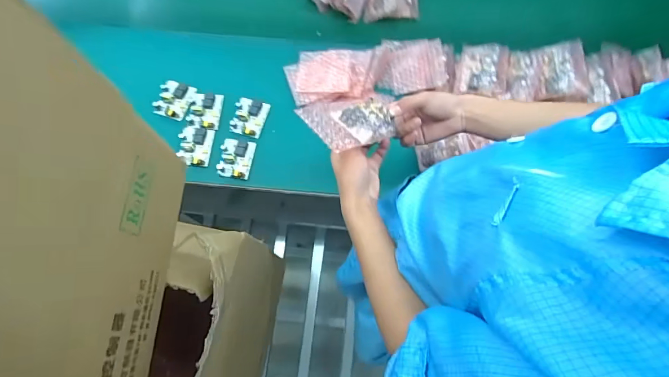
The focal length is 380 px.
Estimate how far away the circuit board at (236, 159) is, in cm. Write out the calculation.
Opposite edges: (240, 140), (231, 178)
True size ≈ 7.9 cm
Size in pixels = sqrt((240 - 231)^2 + (178 - 140)^2) = 39 px
Distance from the camera = focal length * true size / size in pixels = 380 * 7.9 / 39 = 77.0 cm
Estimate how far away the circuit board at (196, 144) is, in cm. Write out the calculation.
Opposite edges: (198, 126), (189, 165)
True size ≈ 8.1 cm
Size in pixels = sqrt((198 - 189)^2 + (165 - 126)^2) = 40 px
Distance from the camera = focal length * true size / size in pixels = 380 * 8.1 / 40 = 77.0 cm
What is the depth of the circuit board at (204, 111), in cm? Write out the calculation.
Opposite edges: (209, 94), (203, 127)
True size ≈ 7.2 cm
Size in pixels = sqrt((209 - 203)^2 + (127 - 94)^2) = 34 px
Distance from the camera = focal length * true size / size in pixels = 380 * 7.2 / 34 = 80.5 cm
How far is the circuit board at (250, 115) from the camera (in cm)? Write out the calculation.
Opposite edges: (255, 99), (243, 135)
True size ≈ 7.8 cm
Size in pixels = sqrt((255 - 243)^2 + (135 - 99)^2) = 38 px
Distance from the camera = focal length * true size / size in pixels = 380 * 7.8 / 38 = 78.0 cm
